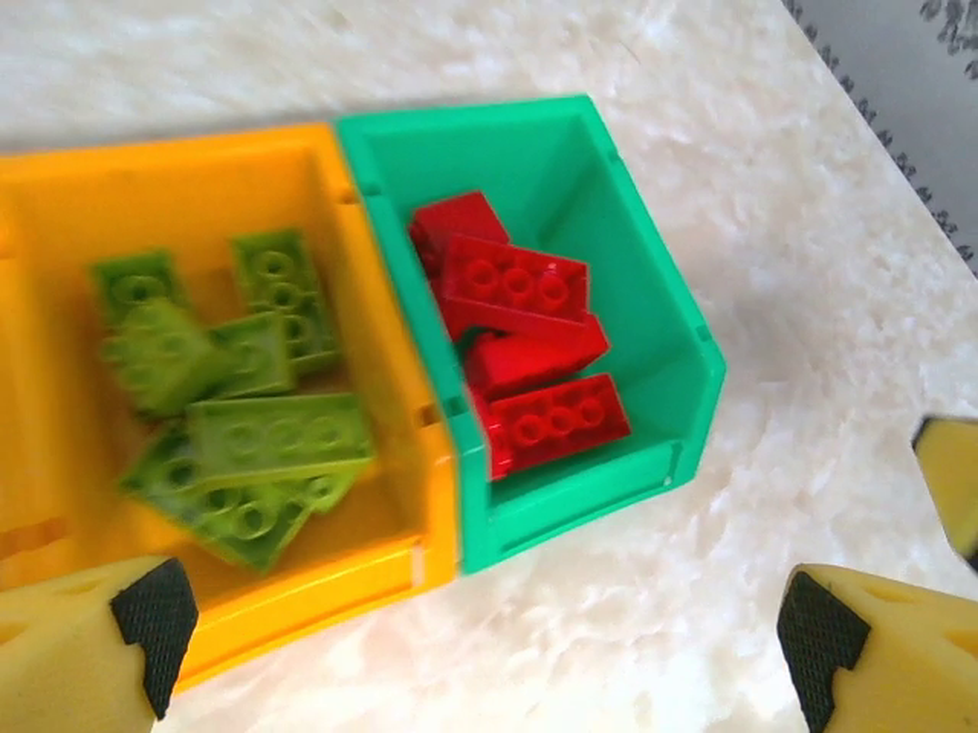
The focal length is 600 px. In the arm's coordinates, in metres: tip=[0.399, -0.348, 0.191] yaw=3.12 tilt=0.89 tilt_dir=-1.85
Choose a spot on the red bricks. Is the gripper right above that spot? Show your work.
Red bricks: at (520, 351)
Spot straight below the gripper: (364, 604)
Offset right in the image ~ 0.060 m
Offset up in the image ~ 0.106 m
Image right, in the arm's axes = (cos(yaw), sin(yaw)) = (cos(3.12), sin(3.12)) = (-1.000, 0.022)
Image up, in the arm's axes = (-sin(yaw), cos(yaw)) = (-0.022, -1.000)
Move = offset right * image right + offset up * image up = 0.060 * (-1.000, 0.022) + 0.106 * (-0.022, -1.000) = (-0.062, -0.105) m
Target = tip + move = (0.399, -0.348) + (-0.062, -0.105) = (0.337, -0.453) m
Distance to move = sqrt((-0.062)**2 + (-0.105)**2) = 0.122 m
Lined up (within 0.02 m)? 0.122 >= 0.02, so no
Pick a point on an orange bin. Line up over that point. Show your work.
Orange bin: at (184, 159)
Spot straight below the gripper: (364, 604)
Offset right in the image ~ -0.081 m
Offset up in the image ~ 0.143 m
Image right, in the arm's axes = (cos(yaw), sin(yaw)) = (cos(3.12), sin(3.12)) = (-1.000, 0.022)
Image up, in the arm's axes = (-sin(yaw), cos(yaw)) = (-0.022, -1.000)
Move = offset right * image right + offset up * image up = -0.081 * (-1.000, 0.022) + 0.143 * (-0.022, -1.000) = (0.078, -0.145) m
Target = tip + move = (0.399, -0.348) + (0.078, -0.145) = (0.477, -0.493) m
Distance to move = sqrt(0.078**2 + (-0.145)**2) = 0.165 m
Lined up before the move (within 0.02 m)? 0.165 >= 0.02, so no
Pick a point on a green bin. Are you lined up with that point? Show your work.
Green bin: at (673, 306)
Spot straight below the gripper: (364, 604)
Offset right in the image ~ 0.111 m
Offset up in the image ~ 0.117 m
Image right, in the arm's axes = (cos(yaw), sin(yaw)) = (cos(3.12), sin(3.12)) = (-1.000, 0.022)
Image up, in the arm's axes = (-sin(yaw), cos(yaw)) = (-0.022, -1.000)
Move = offset right * image right + offset up * image up = 0.111 * (-1.000, 0.022) + 0.117 * (-0.022, -1.000) = (-0.114, -0.115) m
Target = tip + move = (0.399, -0.348) + (-0.114, -0.115) = (0.285, -0.463) m
Distance to move = sqrt((-0.114)**2 + (-0.115)**2) = 0.162 m
Lined up (within 0.02 m)? 0.162 >= 0.02, so no
